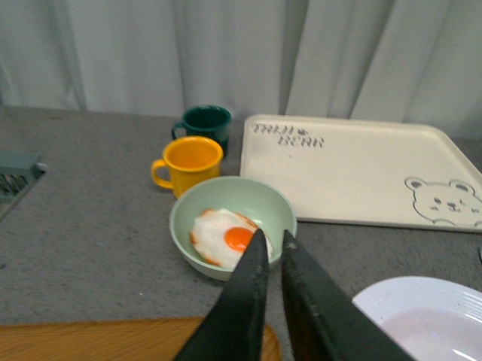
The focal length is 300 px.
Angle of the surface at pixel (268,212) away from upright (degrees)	32 degrees
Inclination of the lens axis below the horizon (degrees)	38 degrees
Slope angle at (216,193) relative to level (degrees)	62 degrees
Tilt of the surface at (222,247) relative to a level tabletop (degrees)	4 degrees
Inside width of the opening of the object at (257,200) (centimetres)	12.8 centimetres
